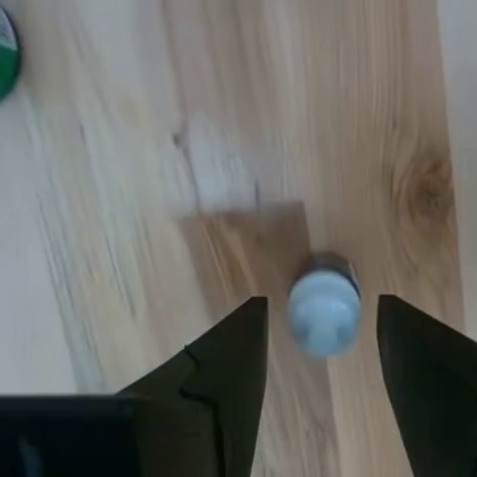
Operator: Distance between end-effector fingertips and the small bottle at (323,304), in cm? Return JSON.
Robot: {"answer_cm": 1}
